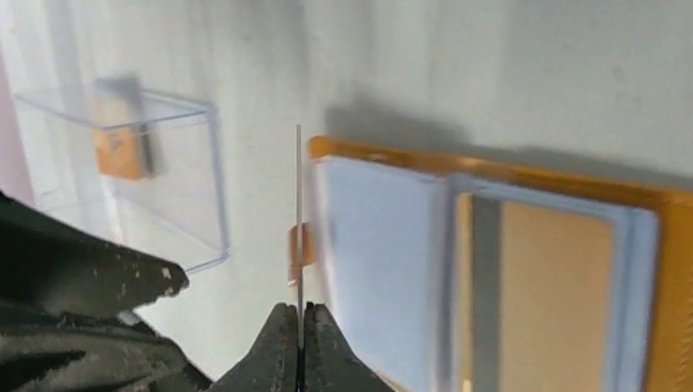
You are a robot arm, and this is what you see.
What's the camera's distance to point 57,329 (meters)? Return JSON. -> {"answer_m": 0.200}
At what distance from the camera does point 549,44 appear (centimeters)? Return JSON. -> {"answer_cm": 18.5}
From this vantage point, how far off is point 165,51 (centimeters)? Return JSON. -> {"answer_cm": 37.8}
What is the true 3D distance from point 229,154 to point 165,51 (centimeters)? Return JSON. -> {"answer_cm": 8.5}
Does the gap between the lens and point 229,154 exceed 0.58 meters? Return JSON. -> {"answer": false}
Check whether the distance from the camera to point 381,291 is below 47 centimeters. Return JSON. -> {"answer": true}
